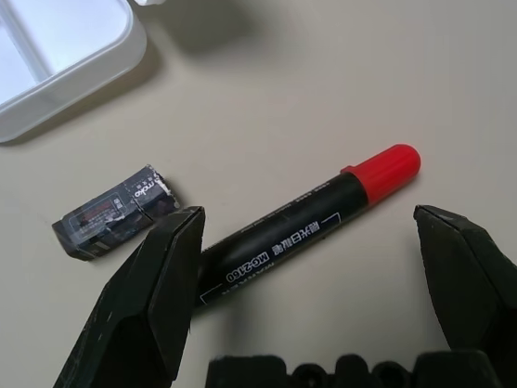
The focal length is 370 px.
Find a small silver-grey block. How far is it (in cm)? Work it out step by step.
Location: (115, 213)
Edges: (63, 248), (166, 185)
Size in the image = √((166 − 63)² + (248 − 185)²) = 121 px
True size ≈ 4.4 cm
Distance = focal length × true size / size in the image = 370 × 4.4 / 121 = 13.5 cm
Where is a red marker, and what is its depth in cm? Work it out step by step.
Location: (291, 231)
Edges: (290, 203), (314, 242)
Size in the image = √((314 − 290)² + (242 − 203)²) = 46 px
True size ≈ 1.9 cm
Distance = focal length × true size / size in the image = 370 × 1.9 / 46 = 15.3 cm
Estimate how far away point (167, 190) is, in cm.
14.4
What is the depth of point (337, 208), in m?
0.15
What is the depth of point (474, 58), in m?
0.18
